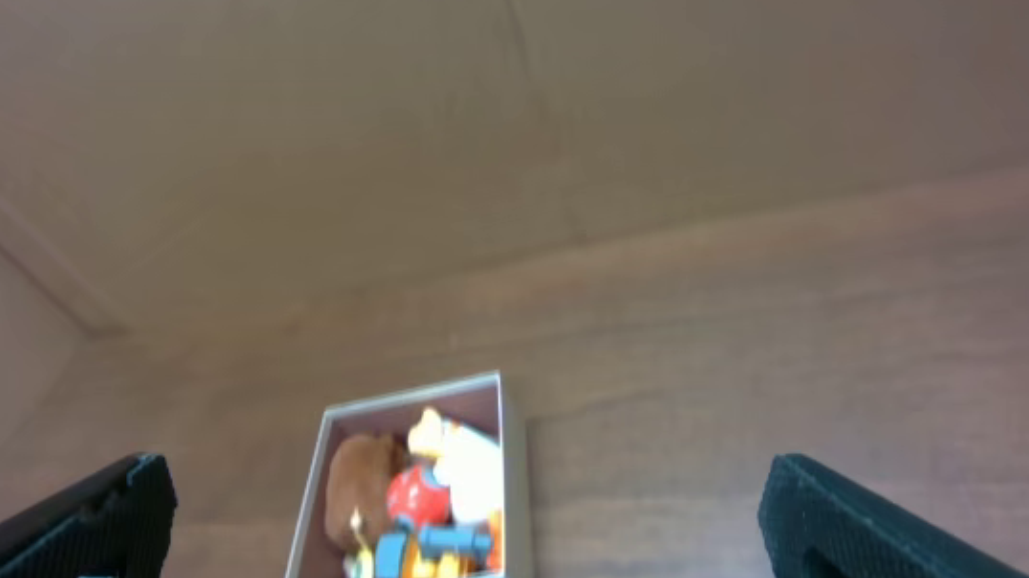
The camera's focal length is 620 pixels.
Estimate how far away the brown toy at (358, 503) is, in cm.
55.3
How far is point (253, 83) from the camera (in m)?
0.745
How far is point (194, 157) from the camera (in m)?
0.832
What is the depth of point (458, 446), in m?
0.582
